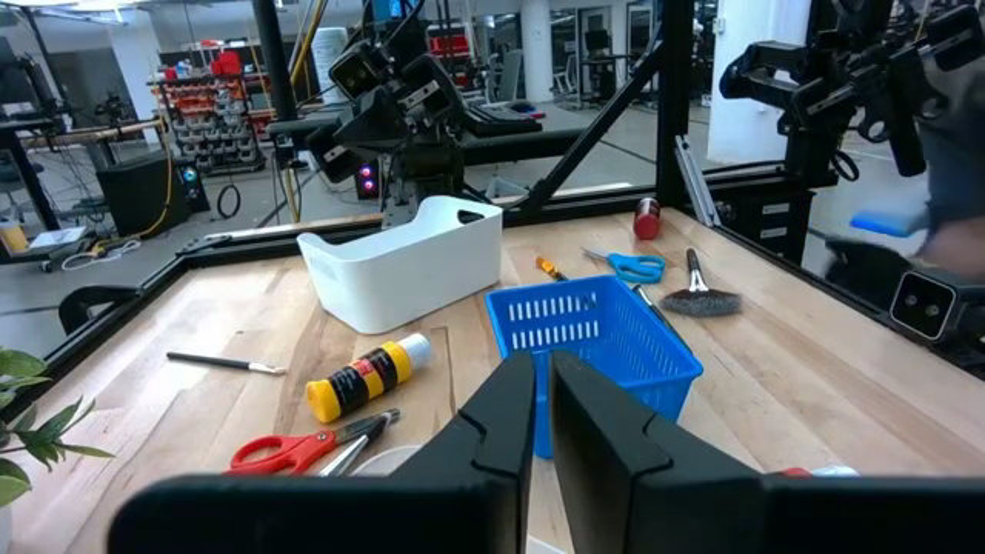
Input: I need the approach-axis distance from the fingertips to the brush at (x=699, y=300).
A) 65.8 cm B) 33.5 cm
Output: B) 33.5 cm
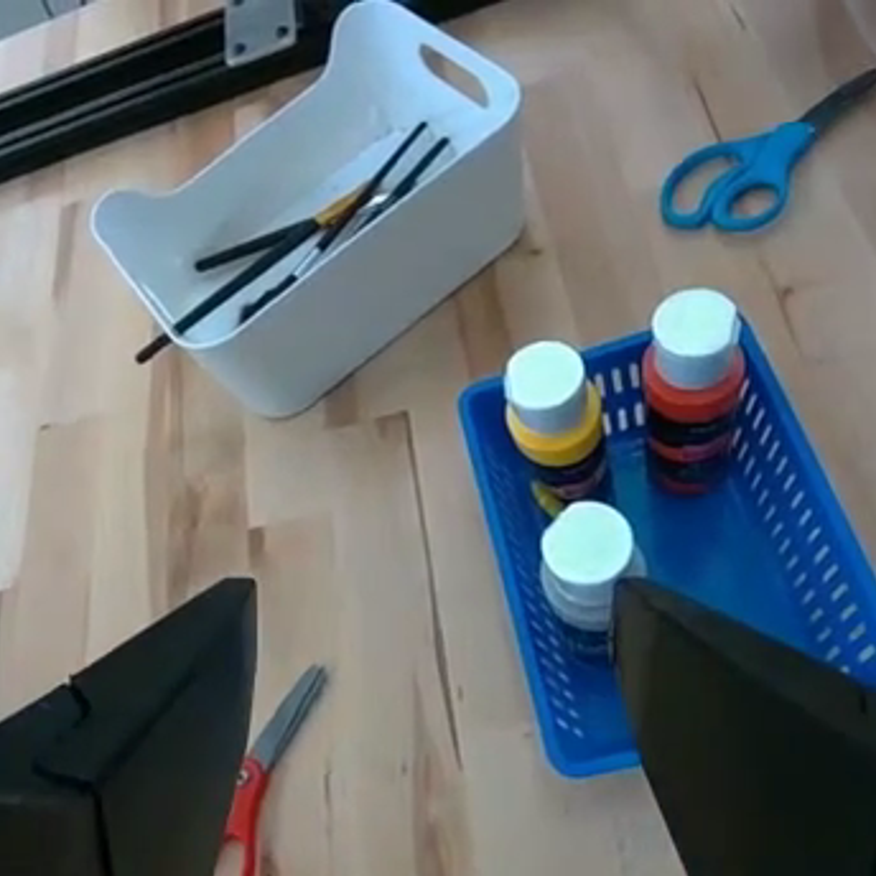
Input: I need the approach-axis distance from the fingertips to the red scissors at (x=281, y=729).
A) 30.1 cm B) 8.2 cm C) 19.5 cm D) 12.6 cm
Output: C) 19.5 cm
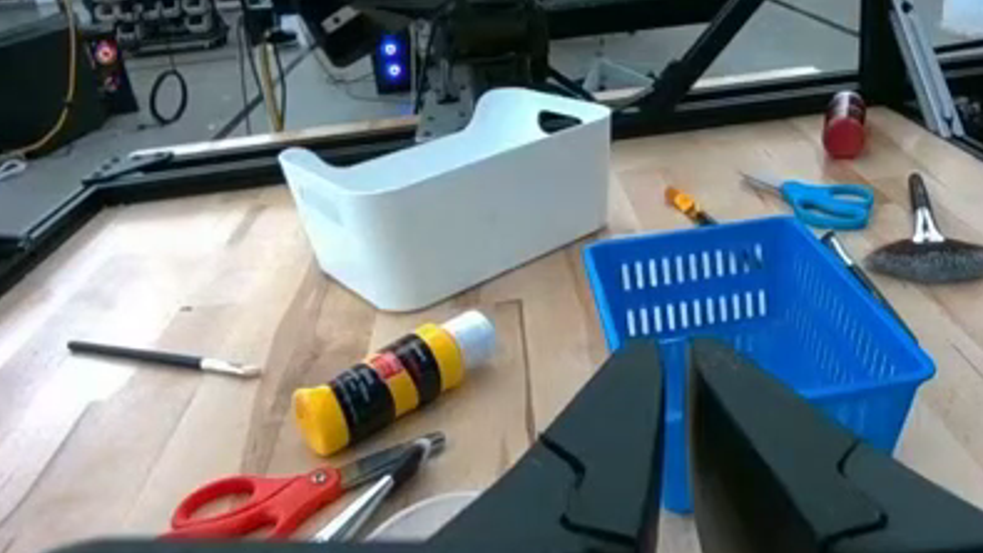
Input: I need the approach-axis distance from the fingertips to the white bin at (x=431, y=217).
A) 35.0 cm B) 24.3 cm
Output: A) 35.0 cm
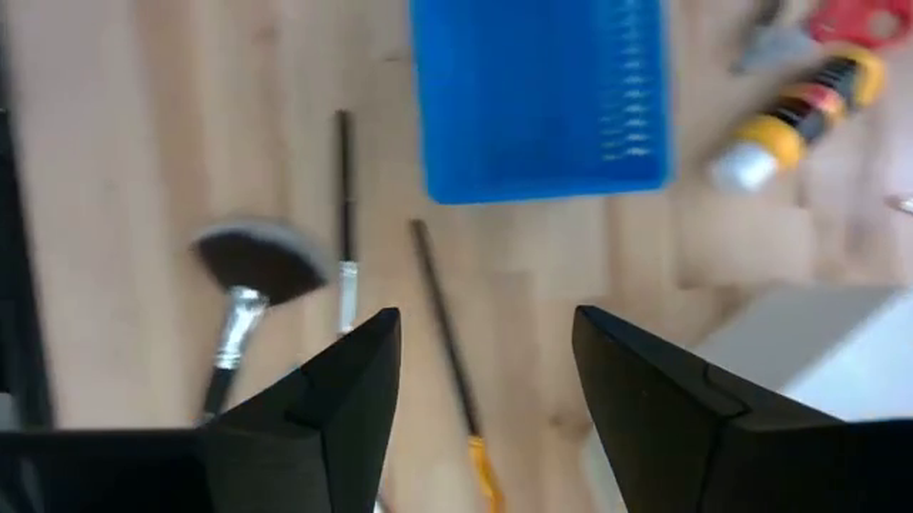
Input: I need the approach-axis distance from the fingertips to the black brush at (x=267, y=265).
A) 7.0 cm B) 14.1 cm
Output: B) 14.1 cm
